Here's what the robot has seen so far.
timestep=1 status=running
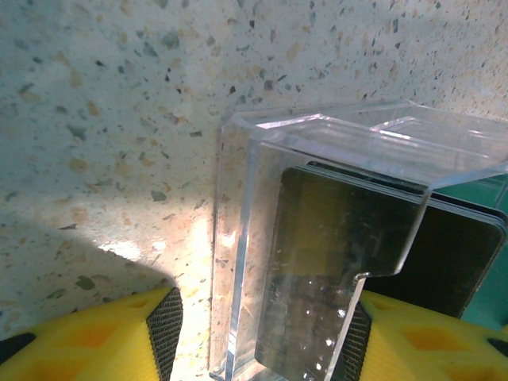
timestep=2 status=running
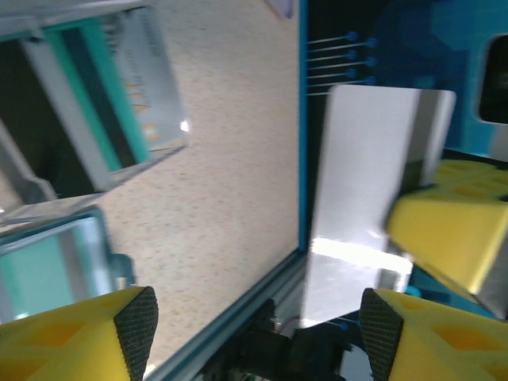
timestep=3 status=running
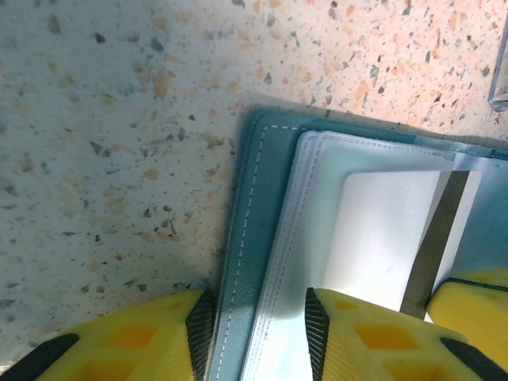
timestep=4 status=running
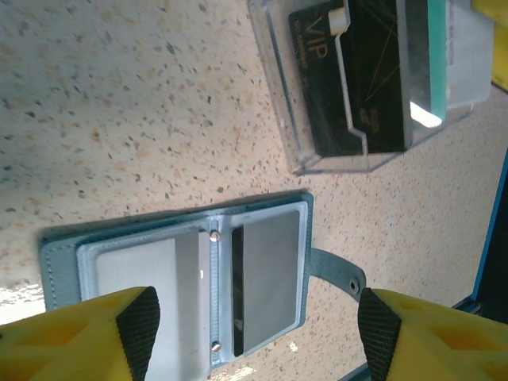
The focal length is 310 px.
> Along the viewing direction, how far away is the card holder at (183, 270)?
About 15.5 cm.
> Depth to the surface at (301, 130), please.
Somewhere near 20.2 cm.
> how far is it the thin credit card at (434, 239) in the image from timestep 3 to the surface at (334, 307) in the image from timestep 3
Approximately 6.4 cm.
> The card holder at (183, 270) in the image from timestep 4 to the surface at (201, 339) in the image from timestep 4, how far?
About 4.5 cm, straight-line.
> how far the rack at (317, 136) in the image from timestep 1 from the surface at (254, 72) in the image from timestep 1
Approximately 2.5 cm.
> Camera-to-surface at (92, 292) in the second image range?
Somewhere near 23.6 cm.
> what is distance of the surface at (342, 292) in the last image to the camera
It's about 27.1 cm away.
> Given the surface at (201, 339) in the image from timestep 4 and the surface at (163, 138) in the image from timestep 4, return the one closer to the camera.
Should be the surface at (163, 138) in the image from timestep 4.
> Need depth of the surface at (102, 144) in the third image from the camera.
The surface at (102, 144) in the third image sits about 6.3 cm away.
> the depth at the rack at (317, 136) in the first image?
8.7 cm or so.
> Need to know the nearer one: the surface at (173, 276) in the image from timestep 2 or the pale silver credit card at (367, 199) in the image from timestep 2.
Closer: the pale silver credit card at (367, 199) in the image from timestep 2
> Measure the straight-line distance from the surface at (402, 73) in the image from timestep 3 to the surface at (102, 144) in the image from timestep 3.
8.3 cm or so.
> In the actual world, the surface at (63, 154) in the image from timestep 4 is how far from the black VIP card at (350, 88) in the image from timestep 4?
~14.2 cm
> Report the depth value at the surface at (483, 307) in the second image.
Maybe 11.3 cm.
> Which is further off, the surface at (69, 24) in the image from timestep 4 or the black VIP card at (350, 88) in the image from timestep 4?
The more distant is the black VIP card at (350, 88) in the image from timestep 4.
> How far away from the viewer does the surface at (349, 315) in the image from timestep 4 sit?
Estimated at 28.6 cm.
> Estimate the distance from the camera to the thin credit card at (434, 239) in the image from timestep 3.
Roughly 11.6 cm.
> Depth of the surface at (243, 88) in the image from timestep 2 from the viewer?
Somewhere near 43.8 cm.
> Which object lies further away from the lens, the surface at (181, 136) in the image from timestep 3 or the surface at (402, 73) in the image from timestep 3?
The surface at (402, 73) in the image from timestep 3 sits farther back.
